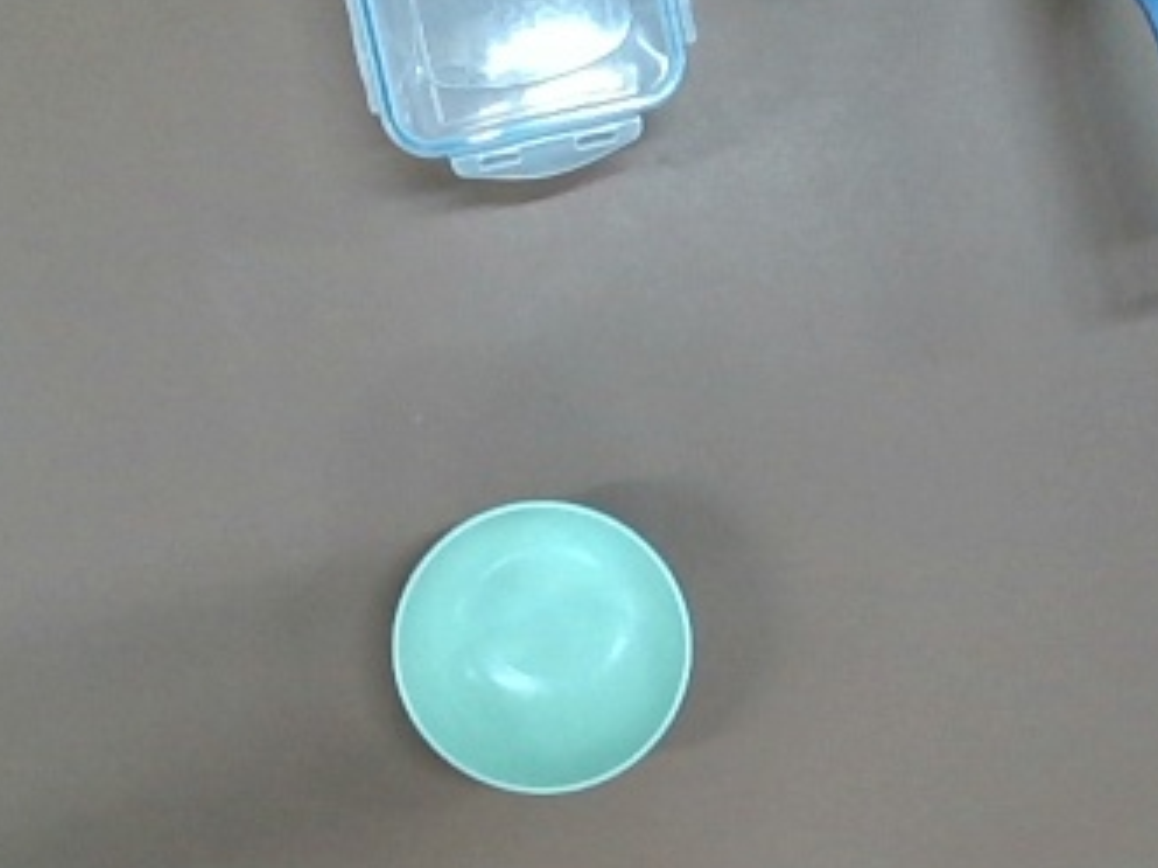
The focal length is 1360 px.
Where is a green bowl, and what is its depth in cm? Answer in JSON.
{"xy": [544, 649], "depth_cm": 64.3}
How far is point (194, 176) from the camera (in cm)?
62.9
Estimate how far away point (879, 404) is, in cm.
64.5
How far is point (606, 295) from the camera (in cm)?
63.8
